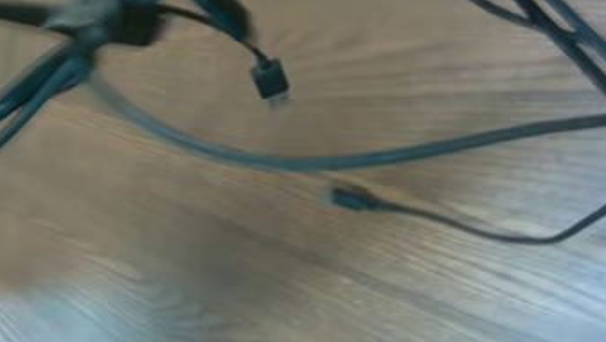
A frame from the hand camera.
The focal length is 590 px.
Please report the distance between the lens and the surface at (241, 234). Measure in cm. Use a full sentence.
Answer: The surface at (241, 234) is at a depth of 56.6 centimetres.
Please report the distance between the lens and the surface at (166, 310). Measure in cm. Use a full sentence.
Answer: The surface at (166, 310) is at a depth of 61.1 centimetres.
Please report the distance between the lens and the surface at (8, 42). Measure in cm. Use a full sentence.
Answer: The surface at (8, 42) is at a depth of 91.0 centimetres.
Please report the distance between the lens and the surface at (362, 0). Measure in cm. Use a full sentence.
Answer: The surface at (362, 0) is at a depth of 52.6 centimetres.
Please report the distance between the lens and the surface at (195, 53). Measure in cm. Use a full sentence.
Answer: The surface at (195, 53) is at a depth of 64.3 centimetres.
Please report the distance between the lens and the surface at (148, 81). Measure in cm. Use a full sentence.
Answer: The surface at (148, 81) is at a depth of 68.5 centimetres.
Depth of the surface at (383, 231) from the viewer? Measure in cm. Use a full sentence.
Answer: The surface at (383, 231) is at a depth of 48.3 centimetres.
